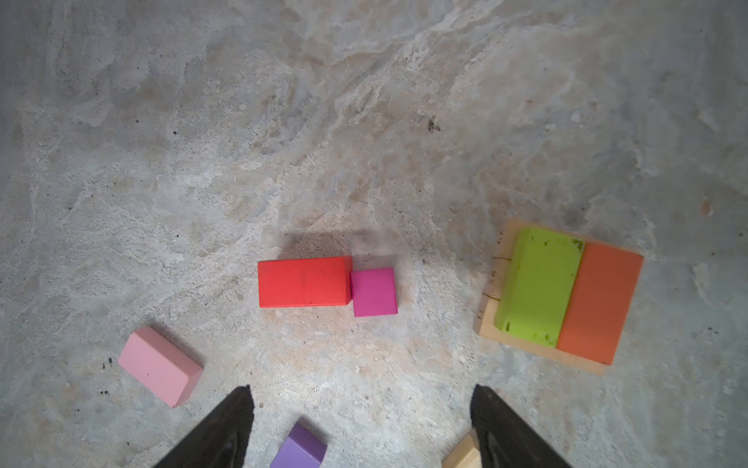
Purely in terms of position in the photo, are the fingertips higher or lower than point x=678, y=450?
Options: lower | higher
higher

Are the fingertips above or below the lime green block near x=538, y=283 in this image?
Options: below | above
below

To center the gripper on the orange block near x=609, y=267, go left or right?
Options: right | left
right

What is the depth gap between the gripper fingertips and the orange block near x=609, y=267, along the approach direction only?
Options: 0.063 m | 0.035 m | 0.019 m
0.063 m

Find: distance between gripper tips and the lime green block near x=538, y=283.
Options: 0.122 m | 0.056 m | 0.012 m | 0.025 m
0.122 m

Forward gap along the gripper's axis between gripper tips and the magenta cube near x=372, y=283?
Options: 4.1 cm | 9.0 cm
9.0 cm

